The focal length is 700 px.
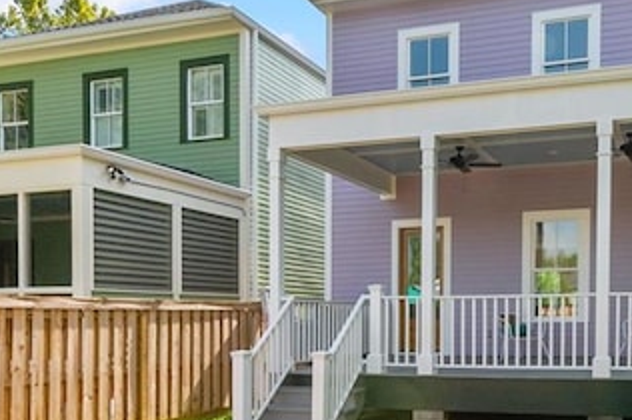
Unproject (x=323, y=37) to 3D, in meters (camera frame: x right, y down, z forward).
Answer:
(0.13, -2.66, 10.64)

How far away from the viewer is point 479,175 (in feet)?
30.8

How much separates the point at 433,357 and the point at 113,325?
11.7ft

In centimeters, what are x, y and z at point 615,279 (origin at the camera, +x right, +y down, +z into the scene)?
(384, 88, 856)

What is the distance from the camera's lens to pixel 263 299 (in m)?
11.1

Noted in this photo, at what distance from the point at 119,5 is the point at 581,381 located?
20.4 metres

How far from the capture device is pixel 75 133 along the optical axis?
43.1 ft

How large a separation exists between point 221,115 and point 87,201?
347cm

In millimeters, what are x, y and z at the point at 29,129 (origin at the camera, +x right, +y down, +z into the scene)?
(-5283, -1532, 13639)

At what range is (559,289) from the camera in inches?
355

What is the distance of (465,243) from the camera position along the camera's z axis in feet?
31.1

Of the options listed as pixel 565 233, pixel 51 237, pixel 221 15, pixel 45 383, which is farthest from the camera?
pixel 51 237

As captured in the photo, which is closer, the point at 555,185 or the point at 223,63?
the point at 555,185

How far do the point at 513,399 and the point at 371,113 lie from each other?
3.24m

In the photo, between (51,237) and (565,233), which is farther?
(51,237)

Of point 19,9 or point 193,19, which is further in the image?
point 19,9

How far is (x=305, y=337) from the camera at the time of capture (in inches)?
324

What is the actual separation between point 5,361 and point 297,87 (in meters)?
8.09

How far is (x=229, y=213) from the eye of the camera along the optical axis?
11.9 metres

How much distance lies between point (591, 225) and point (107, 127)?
8.70 m

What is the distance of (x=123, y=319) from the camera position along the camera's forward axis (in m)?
8.19

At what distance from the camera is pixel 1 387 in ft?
22.2

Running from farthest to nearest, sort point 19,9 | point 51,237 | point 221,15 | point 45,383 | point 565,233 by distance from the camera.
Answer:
point 19,9 → point 51,237 → point 221,15 → point 565,233 → point 45,383
